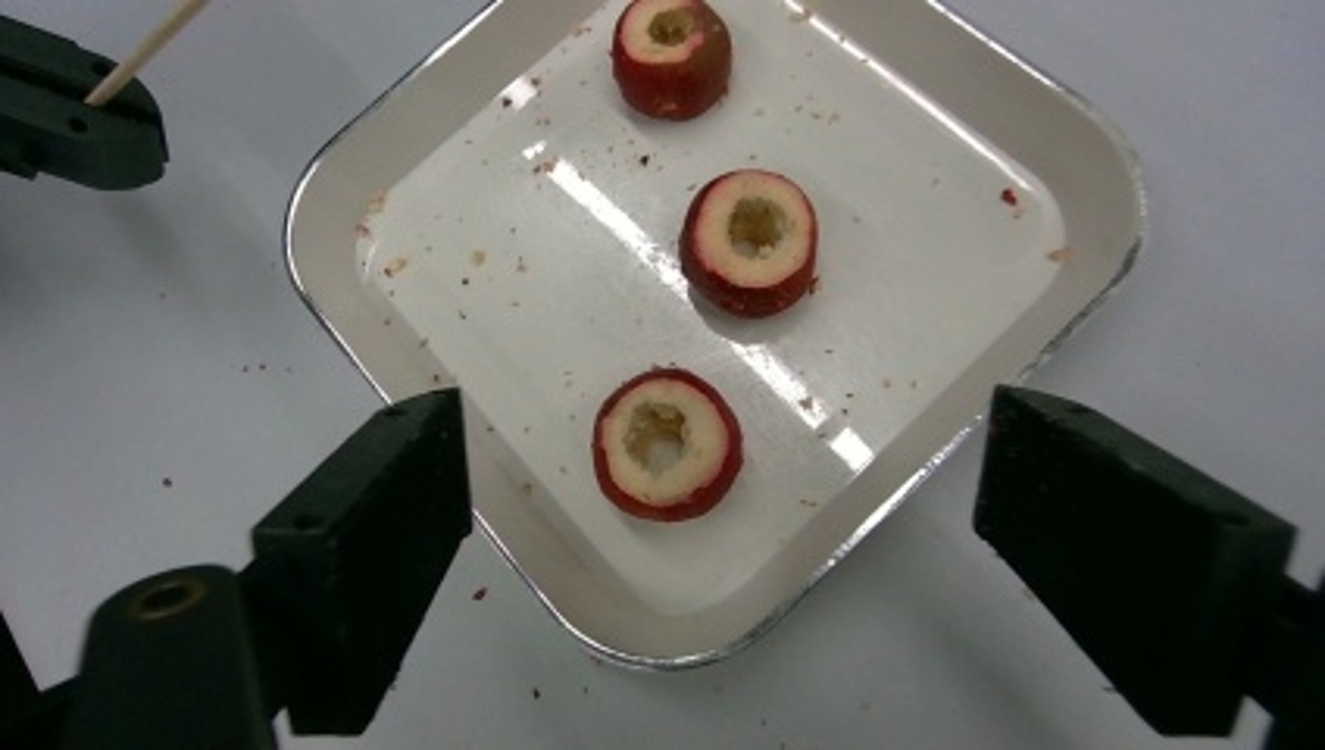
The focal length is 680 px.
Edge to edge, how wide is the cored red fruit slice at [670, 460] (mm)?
29mm or so.
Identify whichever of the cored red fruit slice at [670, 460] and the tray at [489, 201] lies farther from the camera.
The tray, I'd say.
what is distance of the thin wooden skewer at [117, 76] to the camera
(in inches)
About 5.3in.
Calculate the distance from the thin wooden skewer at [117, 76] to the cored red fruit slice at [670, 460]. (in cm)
I get 13.6cm.
